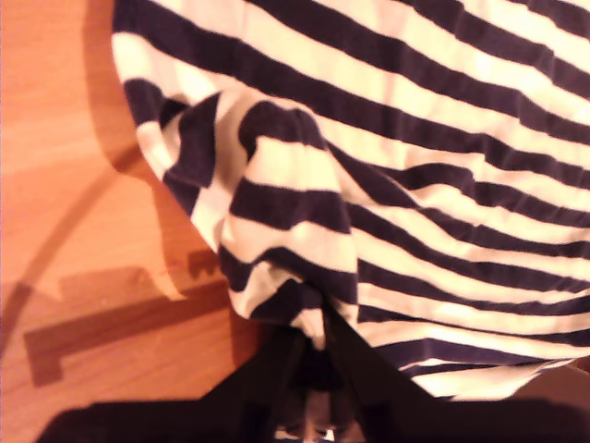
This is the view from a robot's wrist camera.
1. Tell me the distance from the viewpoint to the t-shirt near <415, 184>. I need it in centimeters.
about 16.1 centimeters
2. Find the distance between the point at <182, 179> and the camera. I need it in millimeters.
about 114 millimeters
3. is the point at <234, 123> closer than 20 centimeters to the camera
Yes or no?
yes
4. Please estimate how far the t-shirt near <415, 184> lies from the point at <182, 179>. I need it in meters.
about 0.090 meters
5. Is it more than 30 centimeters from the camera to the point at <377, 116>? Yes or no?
no
